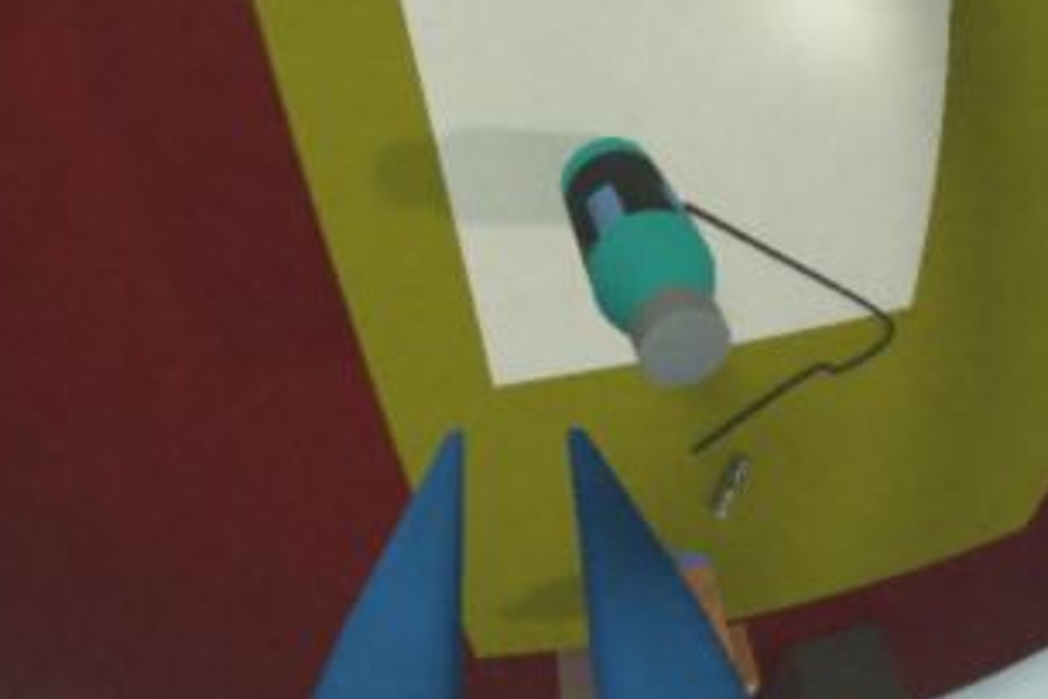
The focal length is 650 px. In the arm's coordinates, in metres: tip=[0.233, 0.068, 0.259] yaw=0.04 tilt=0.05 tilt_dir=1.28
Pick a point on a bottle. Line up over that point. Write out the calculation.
Bottle: at (645, 262)
Going straight down, the gripper lands at: (483, 131)
Gap right in the picture ≈ 0.048 m
Gap up in the picture ≈ -0.010 m
Picture right, in the arm's axes = (cos(yaw), sin(yaw)) = (cos(0.04), sin(0.04)) = (0.999, 0.040)
Picture up, in the arm's axes = (-sin(yaw), cos(yaw)) = (-0.040, 0.999)
Move = gap right * picture right + gap up * picture up = 0.048 * (0.999, 0.040) + (-0.010) * (-0.040, 0.999) = (0.048, -0.008) m
Goal = tip + move = (0.233, 0.068) + (0.048, -0.008) = (0.281, 0.060) m
Distance to move = sqrt(0.048^2 + (-0.008)^2) = 0.049 m
Lined up before moving (within 0.02 m)? 0.049 >= 0.02, so no
